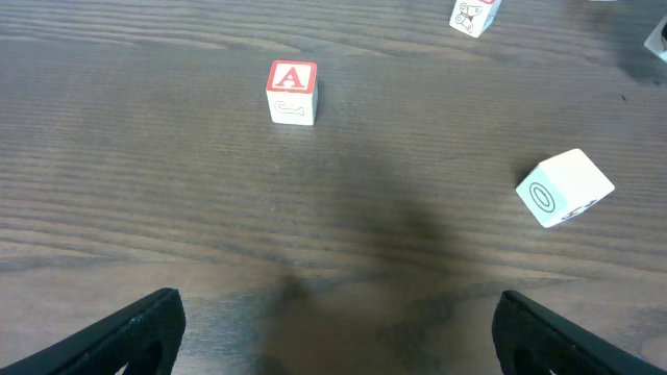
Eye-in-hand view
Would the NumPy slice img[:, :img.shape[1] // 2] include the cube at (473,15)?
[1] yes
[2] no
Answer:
[2]
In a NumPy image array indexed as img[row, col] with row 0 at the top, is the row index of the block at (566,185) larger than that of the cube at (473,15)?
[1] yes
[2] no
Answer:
[1]
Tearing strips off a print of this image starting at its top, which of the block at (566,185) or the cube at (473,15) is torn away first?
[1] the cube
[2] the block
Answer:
[1]
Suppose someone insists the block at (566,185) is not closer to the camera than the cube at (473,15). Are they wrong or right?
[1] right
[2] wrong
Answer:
[2]
